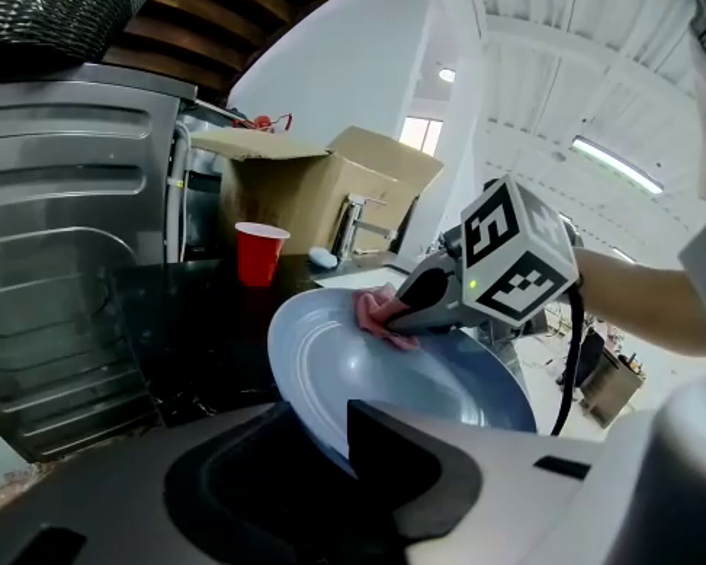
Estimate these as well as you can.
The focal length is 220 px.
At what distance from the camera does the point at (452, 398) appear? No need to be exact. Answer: Looks like 20 centimeters.
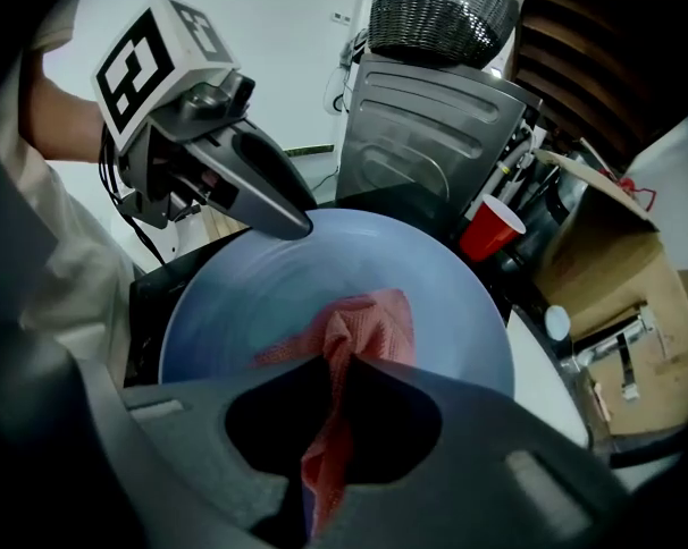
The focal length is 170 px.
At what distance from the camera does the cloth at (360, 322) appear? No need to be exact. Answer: Looks like 12 centimeters.
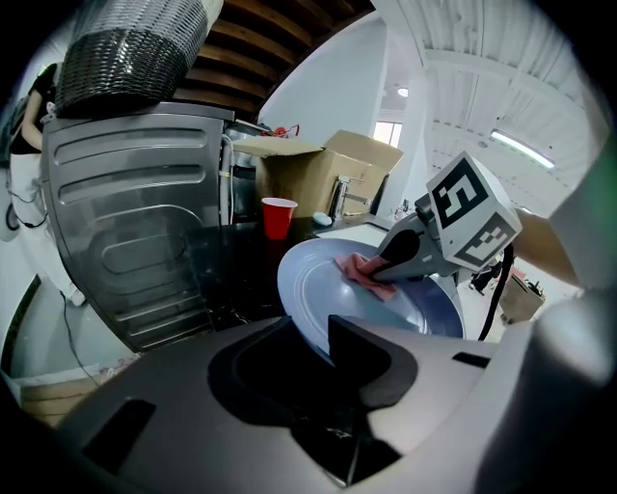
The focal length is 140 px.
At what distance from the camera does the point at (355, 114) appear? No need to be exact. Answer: Looks like 90 centimeters.
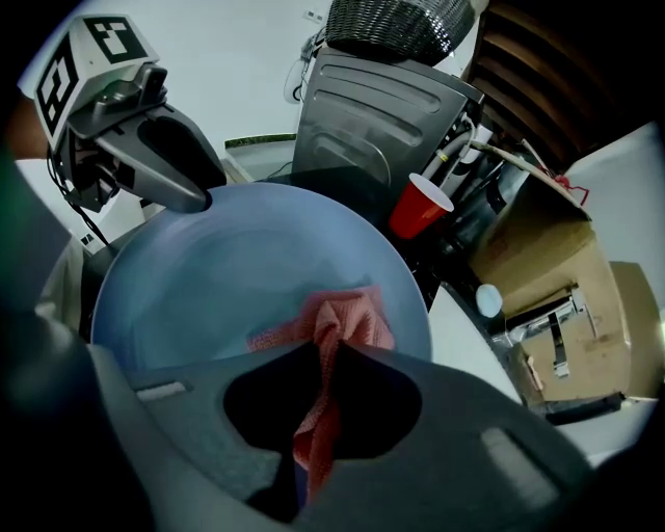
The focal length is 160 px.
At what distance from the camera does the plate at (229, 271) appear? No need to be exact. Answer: Looks like 12 centimeters.
